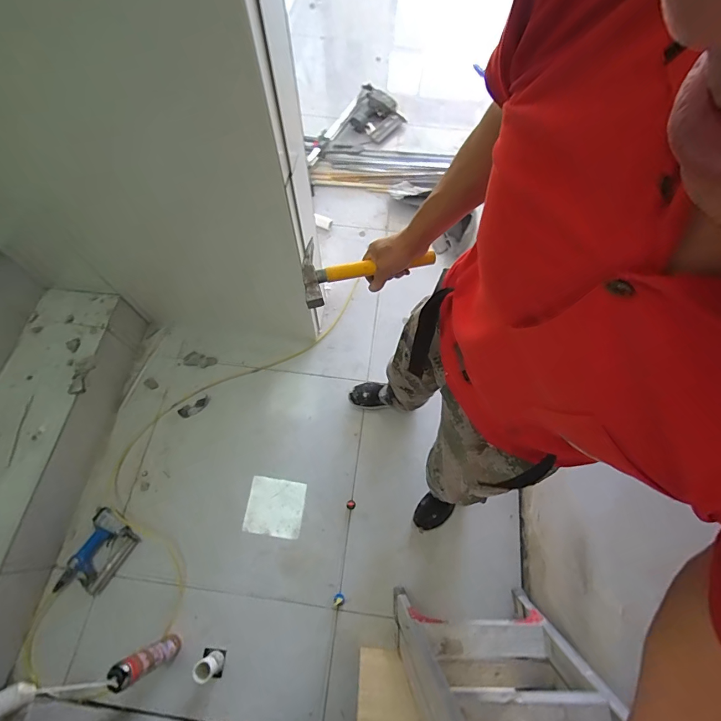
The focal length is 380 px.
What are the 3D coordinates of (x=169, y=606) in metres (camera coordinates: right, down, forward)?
(-0.620, 0.797, 1.244)

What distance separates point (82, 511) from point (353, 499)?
3.120 feet

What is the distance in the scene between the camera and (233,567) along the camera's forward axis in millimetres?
1295

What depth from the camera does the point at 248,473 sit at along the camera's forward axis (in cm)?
142.8

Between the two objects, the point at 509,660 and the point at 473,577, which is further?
the point at 473,577

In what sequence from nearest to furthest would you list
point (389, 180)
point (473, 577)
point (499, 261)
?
point (499, 261) < point (473, 577) < point (389, 180)

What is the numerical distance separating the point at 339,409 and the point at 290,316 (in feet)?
1.72

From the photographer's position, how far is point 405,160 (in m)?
2.15

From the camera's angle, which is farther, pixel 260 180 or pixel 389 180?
pixel 389 180

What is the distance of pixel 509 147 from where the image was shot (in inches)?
10.74

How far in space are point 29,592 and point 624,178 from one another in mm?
1800

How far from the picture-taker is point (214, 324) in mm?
1705

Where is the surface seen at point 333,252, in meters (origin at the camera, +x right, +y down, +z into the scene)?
(-0.133, -0.527, 1.870)

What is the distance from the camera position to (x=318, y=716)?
1152 millimetres

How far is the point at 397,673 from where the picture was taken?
108.1 centimetres

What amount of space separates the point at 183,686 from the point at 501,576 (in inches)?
40.78

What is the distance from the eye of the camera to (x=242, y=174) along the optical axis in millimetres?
1406

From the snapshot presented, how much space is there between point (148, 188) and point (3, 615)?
1418mm

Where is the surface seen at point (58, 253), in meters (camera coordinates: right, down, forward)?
(-1.027, -0.363, 1.309)

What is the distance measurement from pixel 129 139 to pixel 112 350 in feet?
2.50

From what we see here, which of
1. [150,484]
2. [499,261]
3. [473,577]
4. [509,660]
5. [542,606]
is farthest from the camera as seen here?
[150,484]

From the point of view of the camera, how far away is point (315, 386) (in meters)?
1.56

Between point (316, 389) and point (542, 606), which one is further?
point (316, 389)
